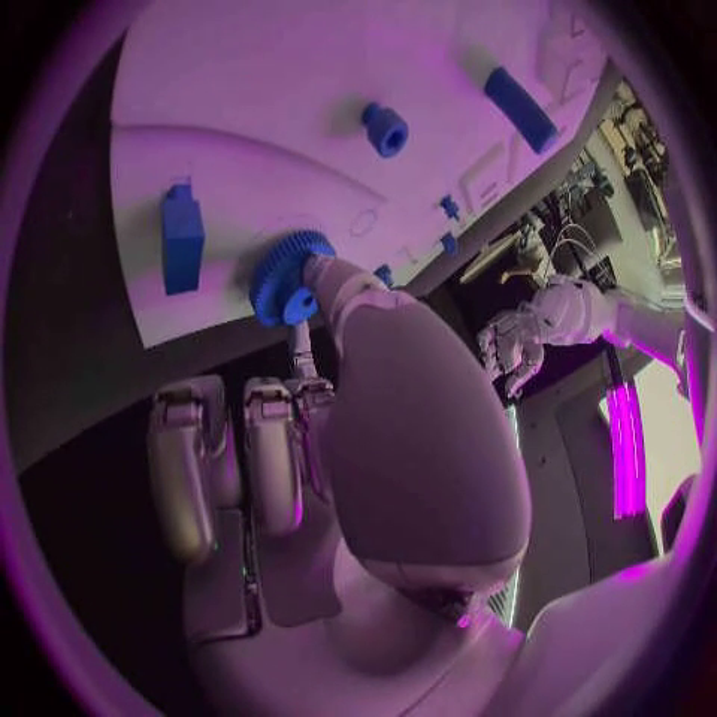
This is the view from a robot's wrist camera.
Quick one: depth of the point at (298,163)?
6.9 cm.
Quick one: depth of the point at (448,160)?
11.1 cm.
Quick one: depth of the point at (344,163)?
7.0 cm.
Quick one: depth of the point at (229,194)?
6.2 cm.
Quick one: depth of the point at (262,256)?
10.6 cm.
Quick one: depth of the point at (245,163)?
5.6 cm.
